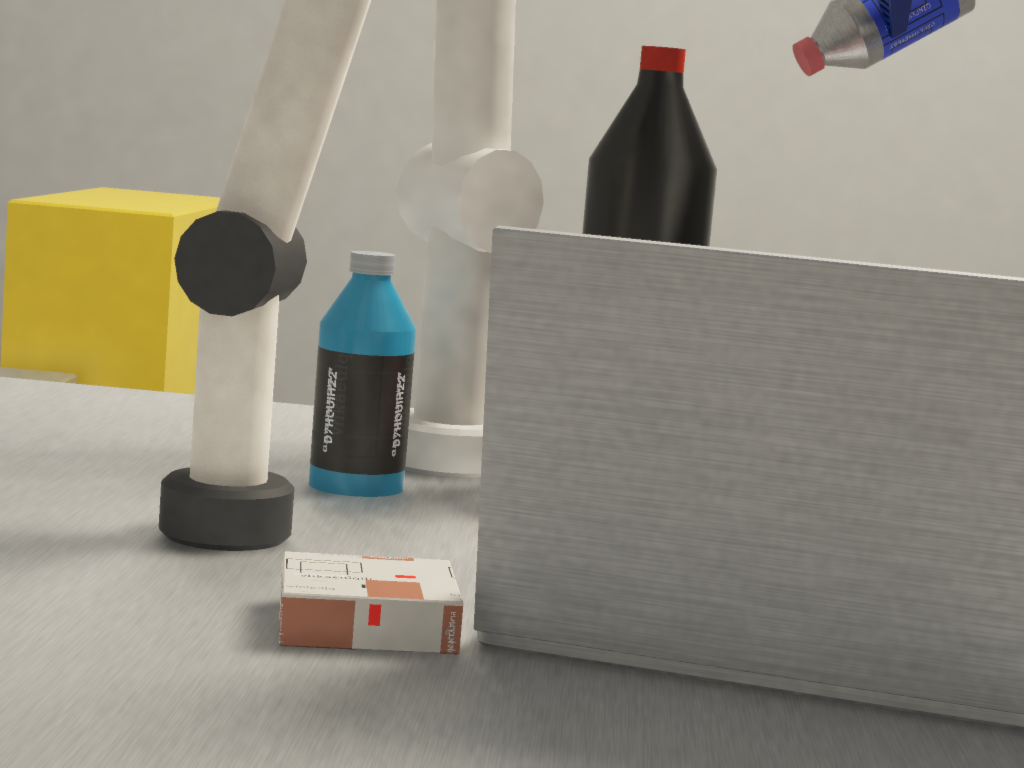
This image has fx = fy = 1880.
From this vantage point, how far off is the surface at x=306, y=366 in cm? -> 466 cm
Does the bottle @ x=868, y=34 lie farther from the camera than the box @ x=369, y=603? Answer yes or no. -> yes
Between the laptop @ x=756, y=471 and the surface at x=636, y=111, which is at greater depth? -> the surface at x=636, y=111
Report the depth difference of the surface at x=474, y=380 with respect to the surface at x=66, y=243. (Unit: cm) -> -133 cm
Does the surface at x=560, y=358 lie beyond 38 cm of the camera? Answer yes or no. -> yes
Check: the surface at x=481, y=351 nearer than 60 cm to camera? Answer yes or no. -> no
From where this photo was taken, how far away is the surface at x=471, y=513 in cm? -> 122 cm
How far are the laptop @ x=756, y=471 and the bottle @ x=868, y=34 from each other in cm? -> 76 cm
